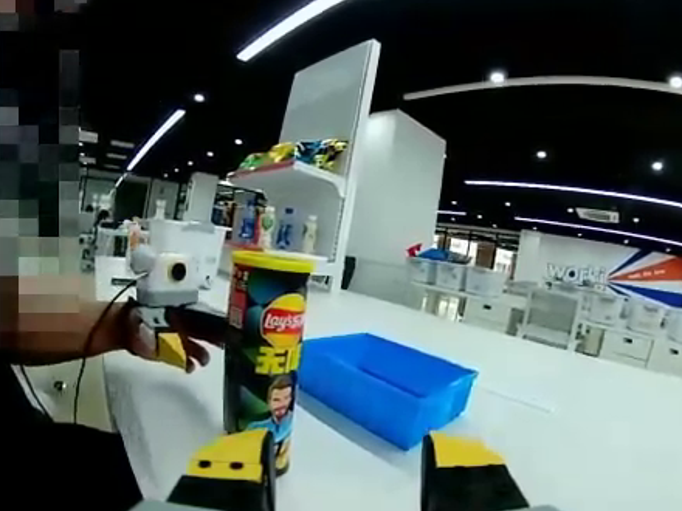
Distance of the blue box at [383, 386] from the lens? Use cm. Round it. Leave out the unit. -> 36
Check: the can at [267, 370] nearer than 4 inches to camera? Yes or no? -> No.
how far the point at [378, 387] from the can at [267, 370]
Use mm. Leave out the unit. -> 173
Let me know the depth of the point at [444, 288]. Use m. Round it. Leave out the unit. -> 2.84
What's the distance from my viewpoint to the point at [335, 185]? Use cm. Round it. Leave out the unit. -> 144
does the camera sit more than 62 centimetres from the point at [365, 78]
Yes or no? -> Yes.
